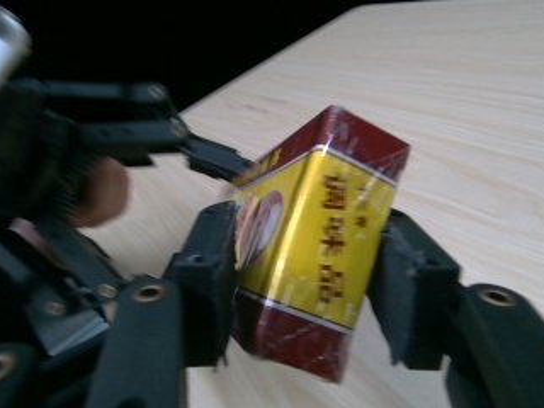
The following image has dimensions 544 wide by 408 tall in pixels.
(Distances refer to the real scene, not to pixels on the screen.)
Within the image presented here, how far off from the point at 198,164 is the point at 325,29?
0.552 metres

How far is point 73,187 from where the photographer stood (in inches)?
6.63

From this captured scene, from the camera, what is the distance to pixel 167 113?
0.597 ft

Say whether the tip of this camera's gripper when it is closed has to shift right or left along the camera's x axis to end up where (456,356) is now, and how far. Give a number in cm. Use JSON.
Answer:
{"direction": "right", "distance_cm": 2.9}

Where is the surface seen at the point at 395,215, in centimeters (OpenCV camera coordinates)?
(3.1, 0.3, 9.4)

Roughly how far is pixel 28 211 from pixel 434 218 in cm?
23.0

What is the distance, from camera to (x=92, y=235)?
382 mm

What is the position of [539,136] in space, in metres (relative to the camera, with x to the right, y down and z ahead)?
(0.194, -0.049, 0.270)

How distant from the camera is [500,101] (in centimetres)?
31.7

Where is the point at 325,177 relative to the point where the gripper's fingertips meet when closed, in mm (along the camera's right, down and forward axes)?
(6, -12, -30)

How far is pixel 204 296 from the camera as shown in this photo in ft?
0.239

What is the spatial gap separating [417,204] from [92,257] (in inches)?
8.16

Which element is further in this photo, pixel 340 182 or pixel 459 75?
pixel 459 75

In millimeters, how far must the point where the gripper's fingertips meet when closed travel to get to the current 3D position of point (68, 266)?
105

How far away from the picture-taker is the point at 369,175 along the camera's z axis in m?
0.085

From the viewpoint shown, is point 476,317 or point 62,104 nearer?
point 476,317

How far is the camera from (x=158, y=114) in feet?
0.593

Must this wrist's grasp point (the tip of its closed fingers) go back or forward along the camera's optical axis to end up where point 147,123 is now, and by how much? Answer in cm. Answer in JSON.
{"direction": "forward", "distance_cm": 6.3}

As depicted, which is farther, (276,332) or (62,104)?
(62,104)

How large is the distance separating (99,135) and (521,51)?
0.397 metres

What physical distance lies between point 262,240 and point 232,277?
1.1 cm

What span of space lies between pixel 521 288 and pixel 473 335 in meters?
0.160

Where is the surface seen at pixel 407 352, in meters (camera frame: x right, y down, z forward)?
(0.028, 0.030, 0.076)

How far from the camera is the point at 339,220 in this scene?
83mm

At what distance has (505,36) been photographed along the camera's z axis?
39.9 centimetres

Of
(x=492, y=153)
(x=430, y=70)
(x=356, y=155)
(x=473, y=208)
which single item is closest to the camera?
(x=356, y=155)

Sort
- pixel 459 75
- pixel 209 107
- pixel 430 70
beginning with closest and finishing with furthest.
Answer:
pixel 459 75 → pixel 430 70 → pixel 209 107
